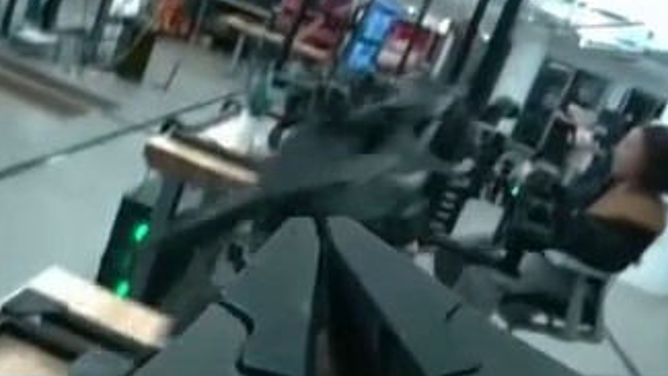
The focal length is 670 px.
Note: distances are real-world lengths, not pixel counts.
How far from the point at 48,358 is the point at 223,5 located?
493.5cm

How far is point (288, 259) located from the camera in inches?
3.40

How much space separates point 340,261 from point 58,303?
2.744 ft

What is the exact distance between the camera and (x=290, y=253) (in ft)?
0.29

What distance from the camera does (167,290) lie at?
2.25 metres

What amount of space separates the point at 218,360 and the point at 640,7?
18.216 feet

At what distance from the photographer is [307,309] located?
0.07 m

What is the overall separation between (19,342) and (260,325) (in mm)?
791

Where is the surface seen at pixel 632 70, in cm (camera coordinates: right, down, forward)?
(217.6, -86.9, 504.4)

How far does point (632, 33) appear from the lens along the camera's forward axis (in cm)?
498.5

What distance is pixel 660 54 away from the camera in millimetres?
4977

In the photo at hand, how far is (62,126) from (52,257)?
1.78 m

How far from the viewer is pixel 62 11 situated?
545.3cm

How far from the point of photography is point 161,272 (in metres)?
2.13

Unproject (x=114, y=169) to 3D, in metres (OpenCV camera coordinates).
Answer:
(-1.322, -0.110, 3.895)

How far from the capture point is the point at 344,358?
0.09m

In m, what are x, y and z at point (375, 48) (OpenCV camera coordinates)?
(0.190, -0.665, 3.150)

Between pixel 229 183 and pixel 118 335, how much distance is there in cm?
95.2
